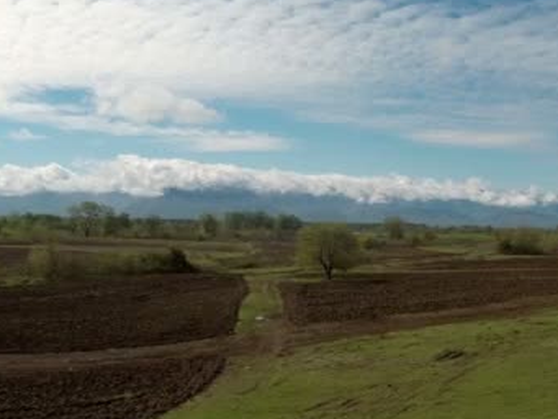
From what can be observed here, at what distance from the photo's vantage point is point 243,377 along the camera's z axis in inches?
812

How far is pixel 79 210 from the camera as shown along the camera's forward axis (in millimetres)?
67985

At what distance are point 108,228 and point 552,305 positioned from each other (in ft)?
177

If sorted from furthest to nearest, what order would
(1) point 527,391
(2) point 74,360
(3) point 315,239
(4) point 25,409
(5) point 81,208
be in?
(5) point 81,208 > (3) point 315,239 > (2) point 74,360 > (4) point 25,409 > (1) point 527,391

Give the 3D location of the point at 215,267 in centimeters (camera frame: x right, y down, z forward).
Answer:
(-707, 649, 6723)

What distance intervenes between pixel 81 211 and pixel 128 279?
46.5 feet

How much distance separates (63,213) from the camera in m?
70.0

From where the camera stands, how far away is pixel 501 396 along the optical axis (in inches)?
577

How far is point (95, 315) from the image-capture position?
36.4m

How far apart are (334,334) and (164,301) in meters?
17.8

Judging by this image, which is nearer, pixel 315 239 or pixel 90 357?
pixel 90 357

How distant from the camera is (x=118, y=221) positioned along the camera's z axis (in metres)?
76.5

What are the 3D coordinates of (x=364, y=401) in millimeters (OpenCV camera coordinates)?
(2234, 5046, 15693)

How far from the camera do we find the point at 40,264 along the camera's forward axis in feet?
180

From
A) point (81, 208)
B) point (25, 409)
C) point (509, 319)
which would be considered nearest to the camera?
point (25, 409)

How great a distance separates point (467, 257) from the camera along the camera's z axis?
77.4m

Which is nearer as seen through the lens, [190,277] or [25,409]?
[25,409]

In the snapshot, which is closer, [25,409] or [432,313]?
[25,409]

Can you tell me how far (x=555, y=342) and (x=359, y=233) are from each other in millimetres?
41153

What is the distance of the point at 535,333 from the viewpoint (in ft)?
80.0

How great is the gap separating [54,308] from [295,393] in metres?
26.0

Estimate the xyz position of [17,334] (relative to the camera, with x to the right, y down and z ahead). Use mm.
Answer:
(-12642, 6067, 29430)

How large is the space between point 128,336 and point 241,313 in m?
8.49
